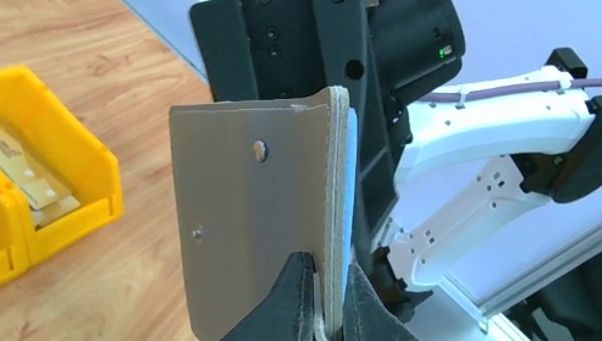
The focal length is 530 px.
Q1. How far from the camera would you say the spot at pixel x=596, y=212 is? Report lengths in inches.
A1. 33.0 in

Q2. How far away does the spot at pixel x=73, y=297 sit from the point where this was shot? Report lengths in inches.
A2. 20.5 in

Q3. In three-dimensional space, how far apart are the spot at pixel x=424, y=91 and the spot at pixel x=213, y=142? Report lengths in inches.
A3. 7.9 in

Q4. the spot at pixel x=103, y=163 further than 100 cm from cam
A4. No

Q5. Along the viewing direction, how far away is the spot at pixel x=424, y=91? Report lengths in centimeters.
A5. 33.1 cm

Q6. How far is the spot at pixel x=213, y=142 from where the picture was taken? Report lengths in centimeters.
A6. 16.4 cm

